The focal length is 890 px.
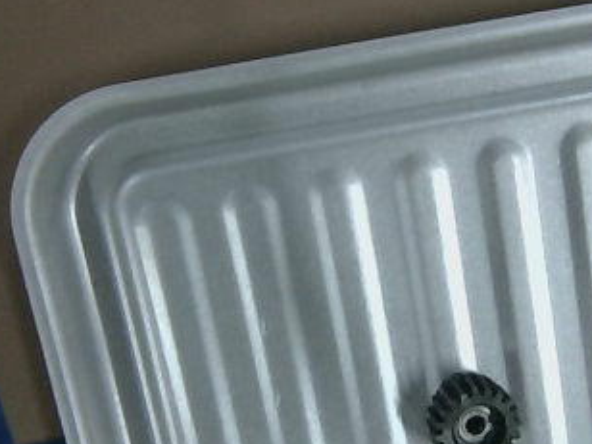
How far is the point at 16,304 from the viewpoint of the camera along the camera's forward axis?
22.0 centimetres

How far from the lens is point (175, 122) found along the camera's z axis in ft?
0.69

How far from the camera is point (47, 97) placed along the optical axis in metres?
0.21

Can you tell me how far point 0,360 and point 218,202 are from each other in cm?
6.5

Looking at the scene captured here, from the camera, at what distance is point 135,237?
0.706 ft

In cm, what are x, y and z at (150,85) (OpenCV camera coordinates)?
(-3.1, -3.0, 20.5)

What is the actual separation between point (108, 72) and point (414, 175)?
2.89 inches

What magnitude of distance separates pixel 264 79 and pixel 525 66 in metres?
0.06

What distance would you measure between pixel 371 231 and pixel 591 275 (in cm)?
5.5

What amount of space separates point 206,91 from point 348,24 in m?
0.04

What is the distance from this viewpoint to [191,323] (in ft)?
0.71

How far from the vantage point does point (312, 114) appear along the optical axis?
21.0cm

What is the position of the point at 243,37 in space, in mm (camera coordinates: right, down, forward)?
(-12, -42, 210)

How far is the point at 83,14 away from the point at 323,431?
0.368 feet

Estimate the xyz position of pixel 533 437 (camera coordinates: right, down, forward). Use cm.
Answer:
(6.0, 5.5, 21.9)

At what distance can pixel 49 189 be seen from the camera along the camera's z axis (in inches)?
8.19

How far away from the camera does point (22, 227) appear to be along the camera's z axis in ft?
0.67

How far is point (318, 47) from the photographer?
0.21 m
